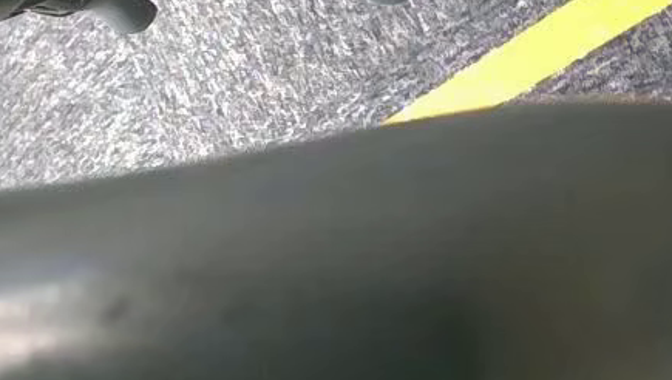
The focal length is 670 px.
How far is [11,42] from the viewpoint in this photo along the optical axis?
0.817 meters

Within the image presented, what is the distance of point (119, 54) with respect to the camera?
74.3 centimetres

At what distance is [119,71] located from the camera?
2.439ft

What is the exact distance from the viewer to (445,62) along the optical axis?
0.599 meters

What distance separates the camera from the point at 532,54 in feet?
1.875

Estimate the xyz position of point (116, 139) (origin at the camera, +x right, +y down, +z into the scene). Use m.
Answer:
(-0.255, -0.058, 0.747)

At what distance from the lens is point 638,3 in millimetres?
542

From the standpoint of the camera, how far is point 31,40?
0.802 m

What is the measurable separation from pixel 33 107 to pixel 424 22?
1.657 feet

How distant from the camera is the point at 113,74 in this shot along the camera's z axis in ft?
2.453

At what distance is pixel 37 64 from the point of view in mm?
798

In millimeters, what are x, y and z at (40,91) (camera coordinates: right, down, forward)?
(-375, -125, 797)

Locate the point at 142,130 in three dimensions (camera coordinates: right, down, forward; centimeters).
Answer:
(-21.9, -6.7, 73.1)
